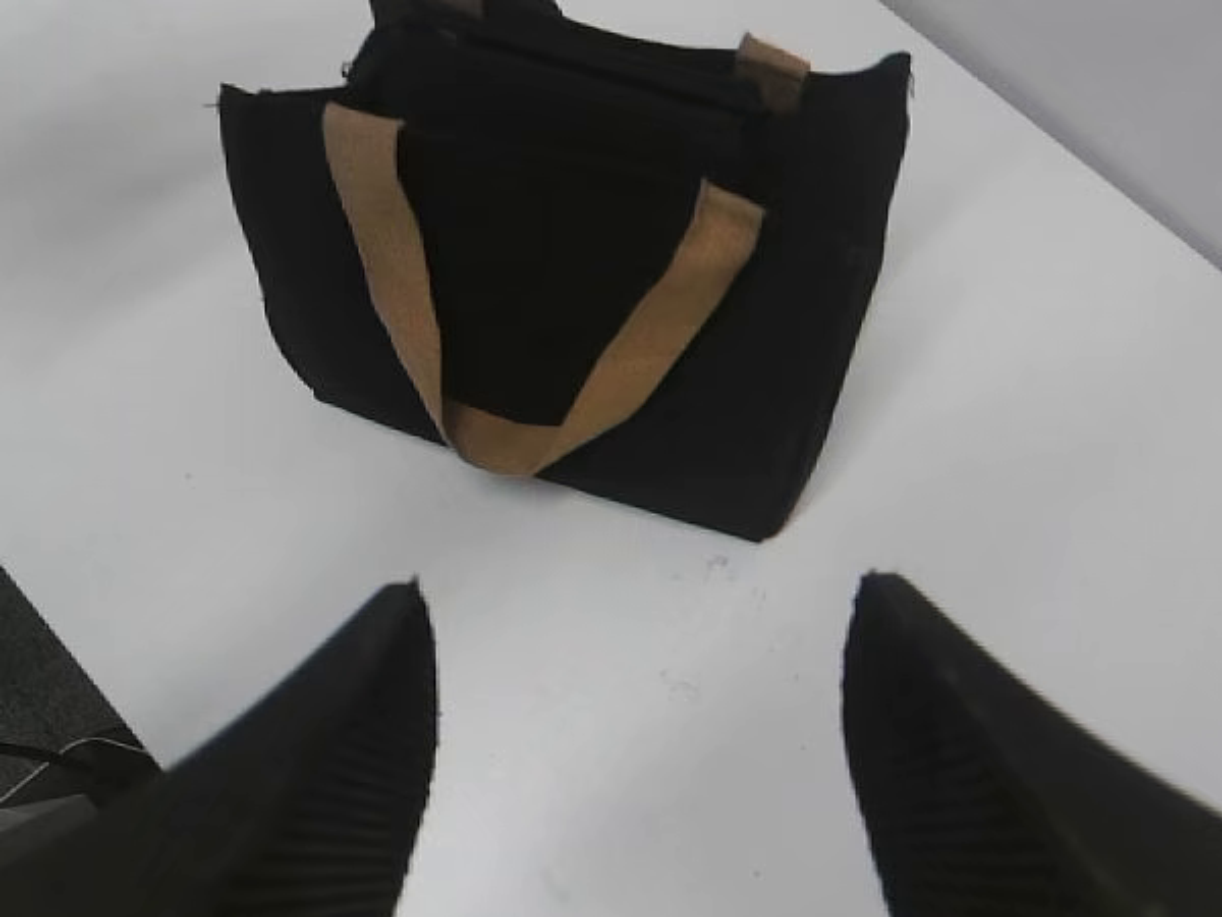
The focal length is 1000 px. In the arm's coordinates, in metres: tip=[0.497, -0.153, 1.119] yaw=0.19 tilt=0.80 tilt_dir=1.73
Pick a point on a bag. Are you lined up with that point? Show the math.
Bag: at (569, 245)
Going straight down, the gripper lands at: (615, 790)
Gap right in the picture: about -0.018 m
Gap up in the picture: about 0.179 m
Picture right, in the arm's axes = (cos(yaw), sin(yaw)) = (cos(0.19), sin(0.19)) = (0.982, 0.189)
Picture up, in the arm's axes = (-sin(yaw), cos(yaw)) = (-0.189, 0.982)
Move = gap right * picture right + gap up * picture up = -0.018 * (0.982, 0.189) + 0.179 * (-0.189, 0.982) = (-0.052, 0.172) m
Target = tip + move = (0.497, -0.153) + (-0.052, 0.172) = (0.445, 0.019) m
Length of the move = sqrt((-0.052)^2 + 0.172^2) = 0.180 m
Lined up (within 0.02 m)? 0.180 >= 0.02, so no
